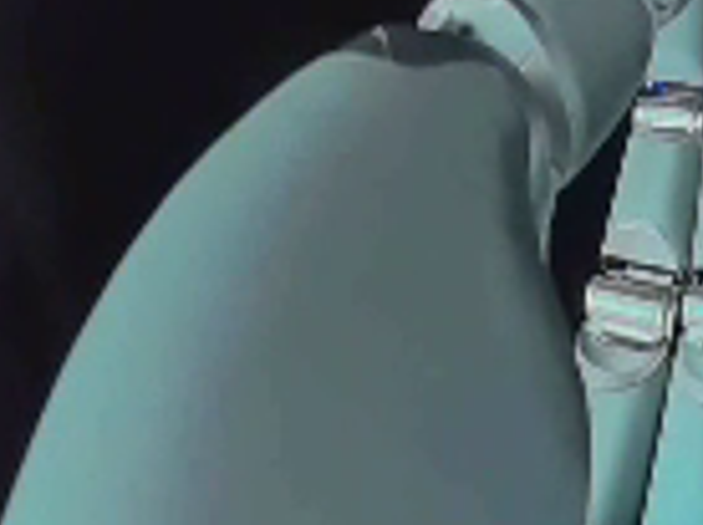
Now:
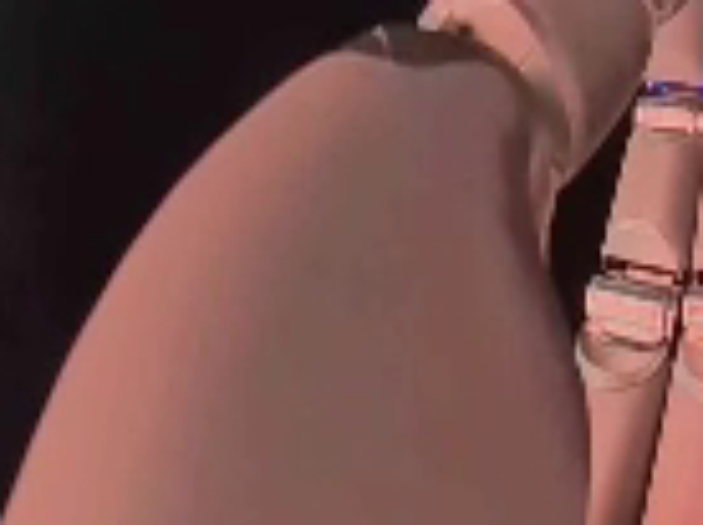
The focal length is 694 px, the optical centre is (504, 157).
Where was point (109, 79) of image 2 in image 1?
[108, 36]
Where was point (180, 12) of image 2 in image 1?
out of view
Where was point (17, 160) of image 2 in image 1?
[18, 120]
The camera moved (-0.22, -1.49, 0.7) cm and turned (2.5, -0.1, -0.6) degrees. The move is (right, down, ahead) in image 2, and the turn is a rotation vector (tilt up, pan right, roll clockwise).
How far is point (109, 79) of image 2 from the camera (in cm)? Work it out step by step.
In image 1: (108, 36)
Lens distortion: too large to triangulate
Depth by eye: about 80.5 cm
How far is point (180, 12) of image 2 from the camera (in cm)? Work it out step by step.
In image 1: out of view, so can't triangulate
Depth by eye: about 81.6 cm
